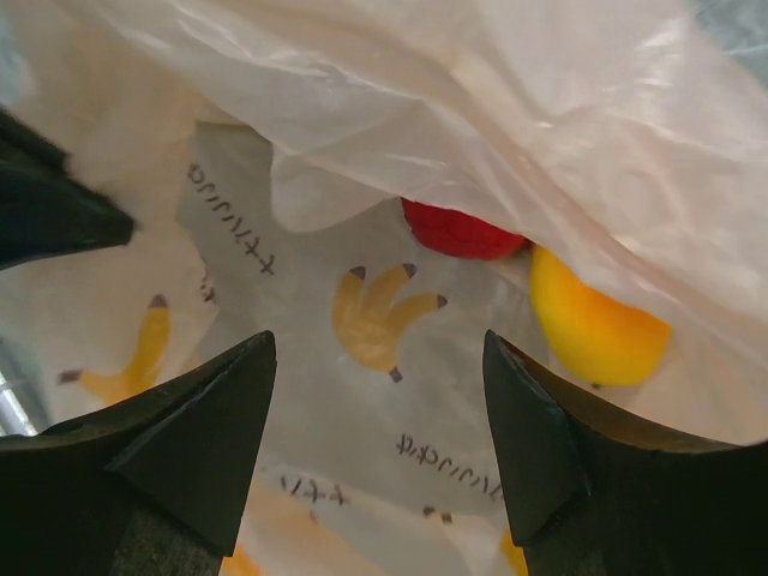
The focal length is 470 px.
**Would moving the red fruit at x=462, y=231 a bit to the left, as the camera sees it, bring it sideways closer to the smooth yellow fruit at x=594, y=327?**
no

**Of the two ends of the x-interval covering the red fruit at x=462, y=231 and the smooth yellow fruit at x=594, y=327, which, left or right, is set by the smooth yellow fruit at x=594, y=327?**
right

